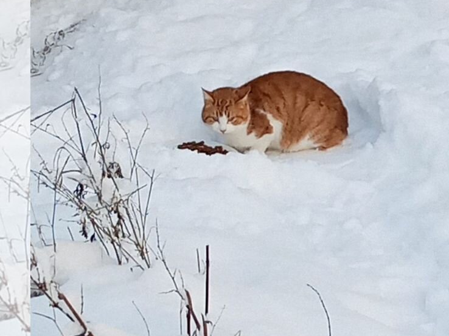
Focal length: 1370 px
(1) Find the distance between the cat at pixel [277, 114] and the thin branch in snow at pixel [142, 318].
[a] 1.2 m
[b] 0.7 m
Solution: [b]
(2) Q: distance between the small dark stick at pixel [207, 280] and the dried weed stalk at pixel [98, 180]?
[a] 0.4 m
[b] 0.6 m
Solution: [a]
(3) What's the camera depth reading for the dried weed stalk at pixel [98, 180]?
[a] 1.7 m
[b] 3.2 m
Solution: [b]
